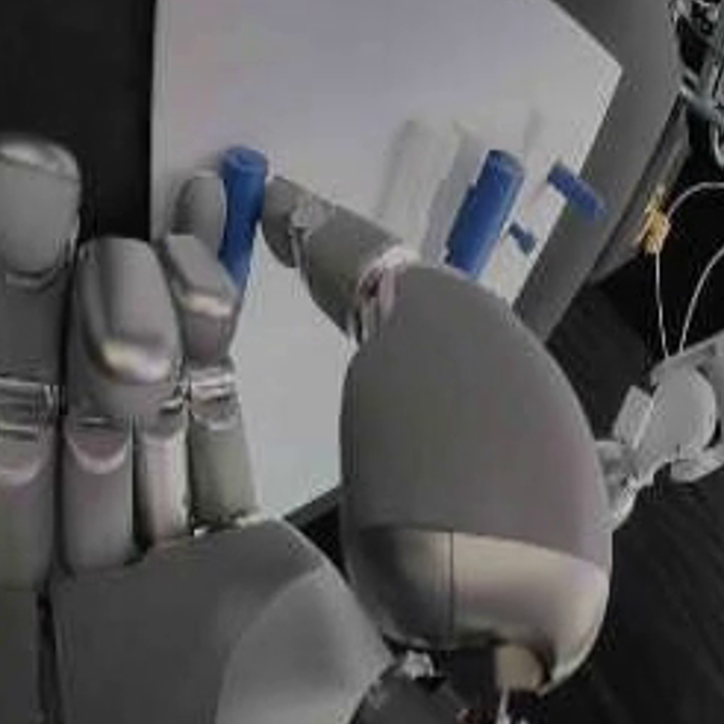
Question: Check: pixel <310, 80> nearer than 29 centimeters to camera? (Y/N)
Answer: Y

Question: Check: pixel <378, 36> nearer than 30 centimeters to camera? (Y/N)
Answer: Y

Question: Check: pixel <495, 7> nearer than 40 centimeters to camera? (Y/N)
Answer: Y

